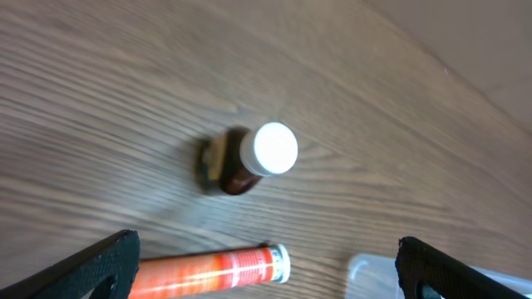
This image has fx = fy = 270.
Question: The orange tube and the bottle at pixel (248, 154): which one is farther from the gripper's fingertips?
A. the orange tube
B. the bottle
Answer: A

Question: Where the orange tube at pixel (170, 277) currently is, that's where the white cap at pixel (268, 145) should go; what's the move in the camera's left/right, up/down and forward/back directions?
A. right 71 millimetres, up 96 millimetres and forward 43 millimetres
B. left 71 millimetres, down 96 millimetres and forward 43 millimetres
C. left 71 millimetres, up 96 millimetres and forward 43 millimetres
D. right 71 millimetres, down 96 millimetres and forward 43 millimetres
Answer: B

